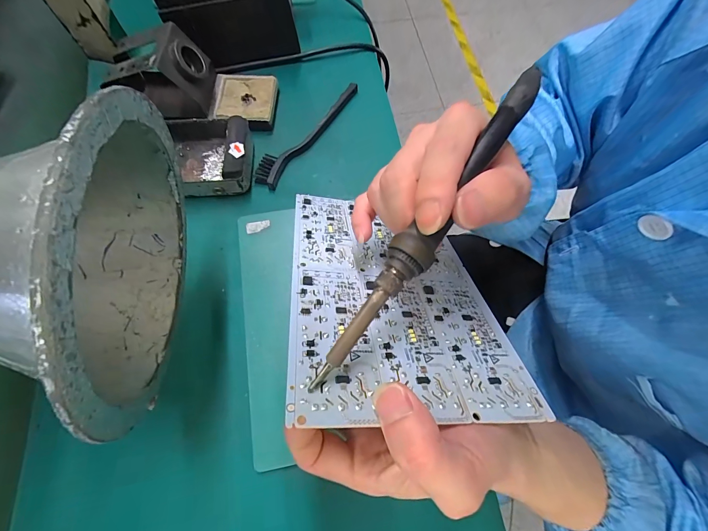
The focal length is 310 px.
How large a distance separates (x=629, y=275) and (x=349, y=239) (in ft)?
0.766

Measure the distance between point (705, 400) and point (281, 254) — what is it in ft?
1.031

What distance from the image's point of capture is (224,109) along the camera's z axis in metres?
0.346

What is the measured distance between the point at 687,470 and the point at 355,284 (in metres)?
0.271

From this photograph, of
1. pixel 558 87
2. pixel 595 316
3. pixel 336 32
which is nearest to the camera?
pixel 595 316

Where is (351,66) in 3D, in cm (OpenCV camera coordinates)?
(-0.3, -26.2, 41.4)

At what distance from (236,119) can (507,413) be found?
340 millimetres

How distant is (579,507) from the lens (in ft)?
0.625

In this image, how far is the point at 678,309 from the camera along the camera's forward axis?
0.740 feet

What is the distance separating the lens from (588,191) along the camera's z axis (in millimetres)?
331

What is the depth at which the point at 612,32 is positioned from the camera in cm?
25.1

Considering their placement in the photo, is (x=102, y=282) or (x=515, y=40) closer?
(x=102, y=282)

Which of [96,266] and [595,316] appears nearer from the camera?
[96,266]

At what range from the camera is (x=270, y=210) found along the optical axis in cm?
31.5

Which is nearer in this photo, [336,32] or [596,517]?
[596,517]

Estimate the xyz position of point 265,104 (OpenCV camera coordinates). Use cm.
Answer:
(-10.0, -18.2, 35.4)

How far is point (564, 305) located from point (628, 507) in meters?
0.165

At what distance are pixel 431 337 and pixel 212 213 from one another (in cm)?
25.1

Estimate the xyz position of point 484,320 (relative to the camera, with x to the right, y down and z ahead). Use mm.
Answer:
(86, 37, 207)

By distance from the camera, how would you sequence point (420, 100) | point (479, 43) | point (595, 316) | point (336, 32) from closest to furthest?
point (595, 316) → point (336, 32) → point (420, 100) → point (479, 43)

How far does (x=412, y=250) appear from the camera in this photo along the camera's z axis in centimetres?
14.7

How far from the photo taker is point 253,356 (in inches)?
10.38

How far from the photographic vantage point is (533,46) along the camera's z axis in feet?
4.973
